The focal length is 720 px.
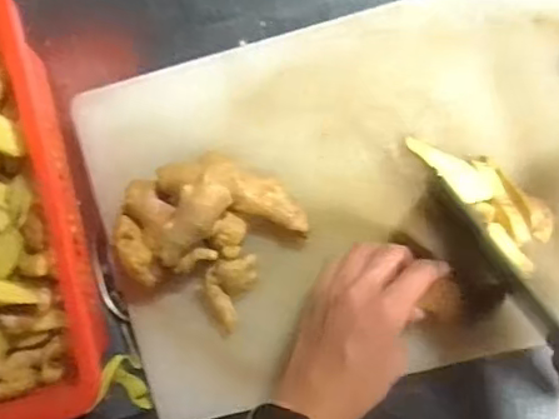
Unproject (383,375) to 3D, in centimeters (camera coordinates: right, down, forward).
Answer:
(7.4, 11.9, 50.0)

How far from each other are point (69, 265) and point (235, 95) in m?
0.189

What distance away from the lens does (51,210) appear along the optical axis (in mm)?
568

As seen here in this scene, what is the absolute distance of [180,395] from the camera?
0.645 m

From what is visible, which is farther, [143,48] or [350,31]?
[143,48]

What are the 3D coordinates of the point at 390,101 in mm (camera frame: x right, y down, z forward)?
(91, -87, 587)

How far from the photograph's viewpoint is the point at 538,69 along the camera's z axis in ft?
1.828

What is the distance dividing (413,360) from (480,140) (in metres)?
0.187

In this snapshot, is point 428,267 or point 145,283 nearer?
point 428,267

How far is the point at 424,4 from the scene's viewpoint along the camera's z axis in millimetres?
586

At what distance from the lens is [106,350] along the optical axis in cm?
65.2

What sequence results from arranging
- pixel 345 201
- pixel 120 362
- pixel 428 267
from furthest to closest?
pixel 120 362 > pixel 345 201 > pixel 428 267

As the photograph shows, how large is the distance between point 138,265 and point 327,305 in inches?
6.71

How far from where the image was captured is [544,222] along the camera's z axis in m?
0.543

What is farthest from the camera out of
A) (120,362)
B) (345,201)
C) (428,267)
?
(120,362)

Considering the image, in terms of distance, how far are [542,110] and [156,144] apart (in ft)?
1.040

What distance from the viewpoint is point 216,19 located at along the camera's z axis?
645mm

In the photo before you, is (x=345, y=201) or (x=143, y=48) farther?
(x=143, y=48)

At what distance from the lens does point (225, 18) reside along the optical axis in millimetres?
644

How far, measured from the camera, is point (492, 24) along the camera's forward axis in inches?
22.42

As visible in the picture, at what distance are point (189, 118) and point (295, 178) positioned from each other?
0.334 ft

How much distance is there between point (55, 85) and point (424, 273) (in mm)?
376

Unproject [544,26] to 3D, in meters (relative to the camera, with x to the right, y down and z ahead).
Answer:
(0.209, -0.144, 0.557)
